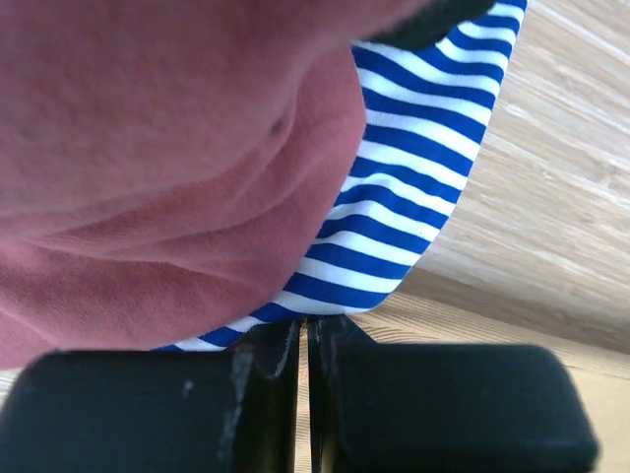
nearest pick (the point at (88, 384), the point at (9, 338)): point at (88, 384)
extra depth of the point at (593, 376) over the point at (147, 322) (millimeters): 142
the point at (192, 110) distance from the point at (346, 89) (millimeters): 38
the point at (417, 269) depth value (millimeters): 202
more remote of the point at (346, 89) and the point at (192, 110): point at (346, 89)
